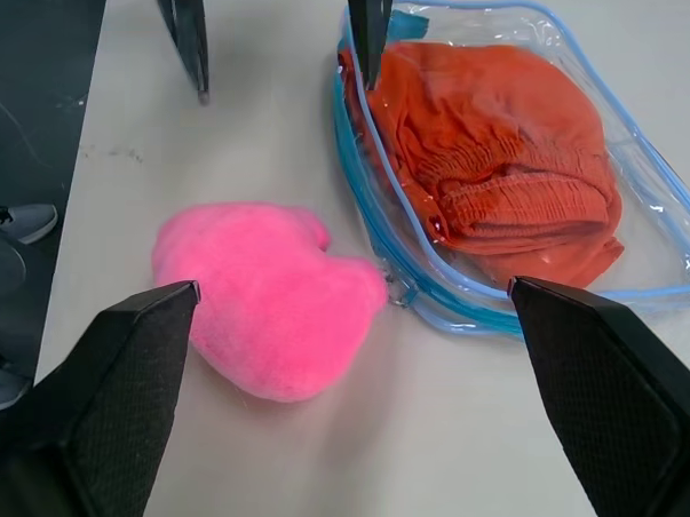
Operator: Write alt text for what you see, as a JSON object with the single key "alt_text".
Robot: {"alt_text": "A pink heart-shaped plush lies on a pale table beside a clear, blue-edged pouch holding folded orange-red fabric, with black gripper fingers at the edges of the view."}
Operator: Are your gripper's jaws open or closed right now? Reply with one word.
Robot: Open
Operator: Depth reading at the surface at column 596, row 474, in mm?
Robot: 71
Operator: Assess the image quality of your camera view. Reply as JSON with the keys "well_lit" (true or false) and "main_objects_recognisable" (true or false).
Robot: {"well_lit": true, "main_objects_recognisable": true}
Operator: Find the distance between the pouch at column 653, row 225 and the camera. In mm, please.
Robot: 273
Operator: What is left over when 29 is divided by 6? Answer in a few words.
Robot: A remainder of 5
